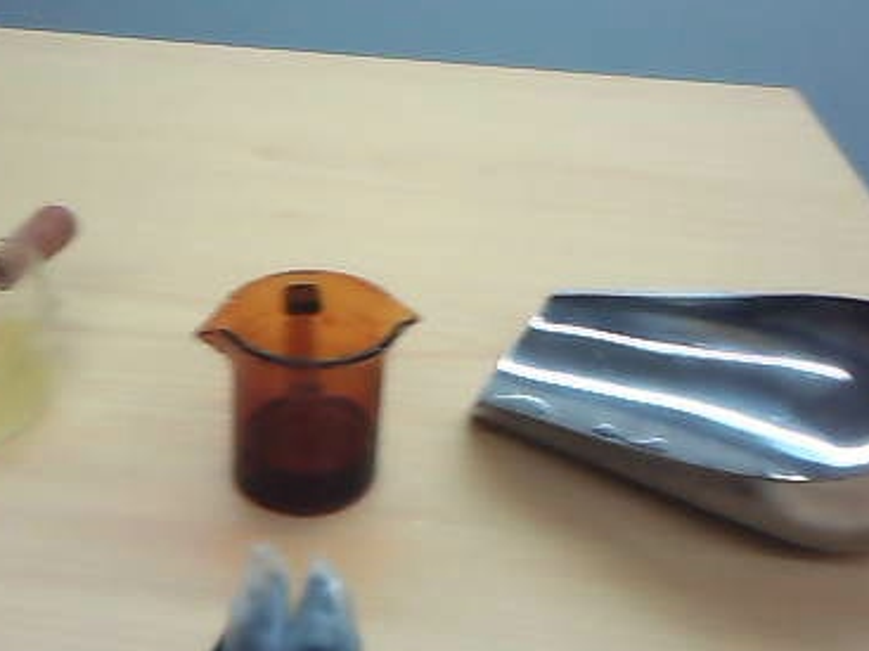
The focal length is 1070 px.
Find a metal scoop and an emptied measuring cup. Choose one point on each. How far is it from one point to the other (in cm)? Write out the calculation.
Metal scoop: pixel (822, 422), depth ≈ 36.9 cm
Emptied measuring cup: pixel (306, 334), depth ≈ 35.3 cm
Offset across the image ≈ 17.8 cm
Depth offset = 36.9 − 35.3 = 1.6 cm
Distance = √(offset across the image² + depth offset²) = √(17.8² + 1.6²) = 17.9 cm
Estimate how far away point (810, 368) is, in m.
0.388
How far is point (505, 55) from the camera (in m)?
1.866
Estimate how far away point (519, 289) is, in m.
0.490
